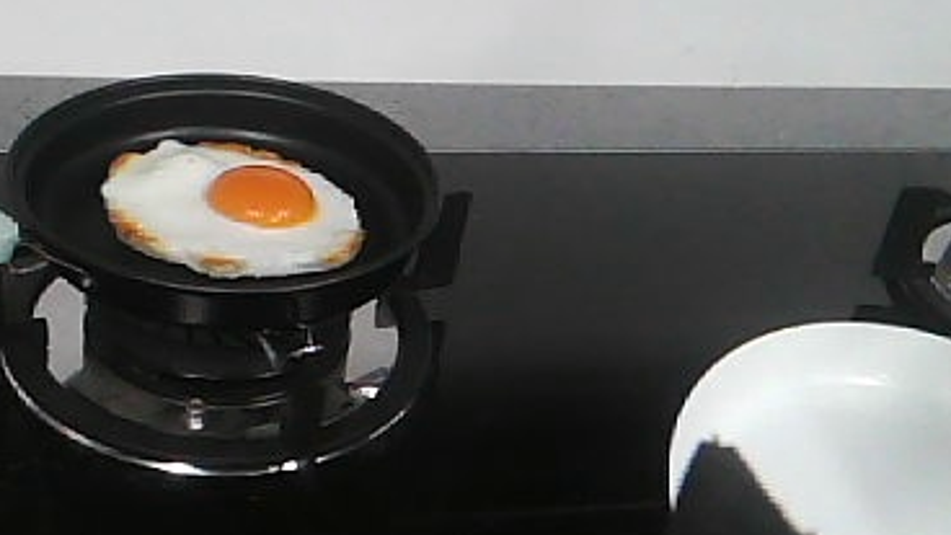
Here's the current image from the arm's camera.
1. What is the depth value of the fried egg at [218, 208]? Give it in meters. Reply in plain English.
That's 0.482 m.
